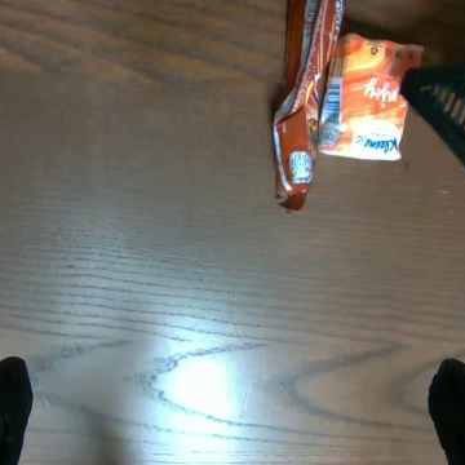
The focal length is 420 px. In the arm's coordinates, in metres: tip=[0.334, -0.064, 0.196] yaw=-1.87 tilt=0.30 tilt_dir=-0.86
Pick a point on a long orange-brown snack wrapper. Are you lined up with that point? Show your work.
Long orange-brown snack wrapper: at (299, 141)
Spot straight below the gripper: (180, 222)
Gap right in the picture ≈ 0.069 m
Gap up in the picture ≈ 0.057 m
Picture right, in the arm's axes = (cos(yaw), sin(yaw)) = (cos(-1.87), sin(-1.87)) = (-0.295, -0.956)
Picture up, in the arm's axes = (-sin(yaw), cos(yaw)) = (0.956, -0.295)
Move = gap right × picture right + gap up × picture up = 0.069 × (-0.295, -0.956) + 0.057 × (0.956, -0.295) = (0.034, -0.083) m
Target = tip + move = (0.334, -0.064) + (0.034, -0.083) = (0.368, -0.147) m
Distance to move = √(0.034² + (-0.083)²) = 0.090 m
Lined up (within 0.02 m)? 0.090 ≥ 0.02, so no
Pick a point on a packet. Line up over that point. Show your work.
Packet: at (364, 103)
Spot straight below the gripper: (180, 222)
Gap right in the picture ≈ 0.113 m
Gap up in the picture ≈ 0.080 m
Picture right, in the arm's axes = (cos(yaw), sin(yaw)) = (cos(-1.87), sin(-1.87)) = (-0.295, -0.956)
Picture up, in the arm's axes = (-sin(yaw), cos(yaw)) = (0.956, -0.295)
Move = gap right × picture right + gap up × picture up = 0.113 × (-0.295, -0.956) + 0.080 × (0.956, -0.295) = (0.043, -0.132) m
Target = tip + move = (0.334, -0.064) + (0.043, -0.132) = (0.377, -0.196) m
Distance to move = √(0.043² + (-0.132)²) = 0.139 m
Already lined up (within 0.02 m)? 0.139 ≥ 0.02, so no
